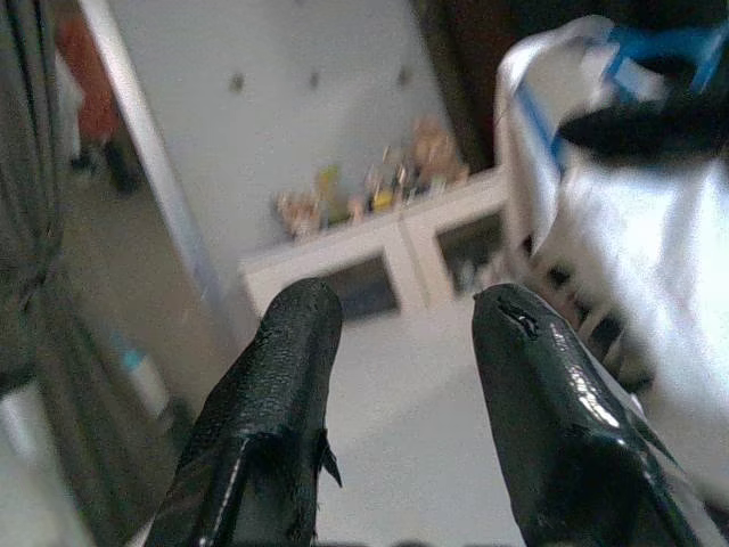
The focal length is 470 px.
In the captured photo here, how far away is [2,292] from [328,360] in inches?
49.37

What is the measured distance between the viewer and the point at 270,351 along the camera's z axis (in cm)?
7.0

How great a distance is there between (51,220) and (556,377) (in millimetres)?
1260

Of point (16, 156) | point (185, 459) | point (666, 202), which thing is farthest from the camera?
point (16, 156)

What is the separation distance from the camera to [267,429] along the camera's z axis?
0.058 meters

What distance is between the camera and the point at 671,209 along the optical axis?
19.2cm

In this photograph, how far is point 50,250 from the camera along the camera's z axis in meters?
1.062

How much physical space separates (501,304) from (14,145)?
1.289 m

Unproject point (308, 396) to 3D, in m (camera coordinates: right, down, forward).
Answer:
(-0.009, 0.018, 0.066)

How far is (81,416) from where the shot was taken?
3.435ft

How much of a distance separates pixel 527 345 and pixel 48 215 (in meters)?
1.257

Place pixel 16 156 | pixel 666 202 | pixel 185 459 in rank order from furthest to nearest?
pixel 16 156 > pixel 666 202 > pixel 185 459

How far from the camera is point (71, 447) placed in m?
1.031

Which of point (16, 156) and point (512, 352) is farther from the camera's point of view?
point (16, 156)

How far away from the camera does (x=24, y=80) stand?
103.5cm

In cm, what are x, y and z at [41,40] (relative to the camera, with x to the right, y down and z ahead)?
(-75.1, -52.8, 105.9)

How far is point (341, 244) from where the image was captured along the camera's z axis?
979mm

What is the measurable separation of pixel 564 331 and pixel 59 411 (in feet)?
4.072

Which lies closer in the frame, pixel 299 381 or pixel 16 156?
pixel 299 381

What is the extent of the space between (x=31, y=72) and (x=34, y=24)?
0.374 feet

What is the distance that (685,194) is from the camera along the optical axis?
0.625 ft

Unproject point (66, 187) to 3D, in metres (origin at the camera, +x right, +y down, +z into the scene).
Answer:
(-0.709, -0.196, 1.078)
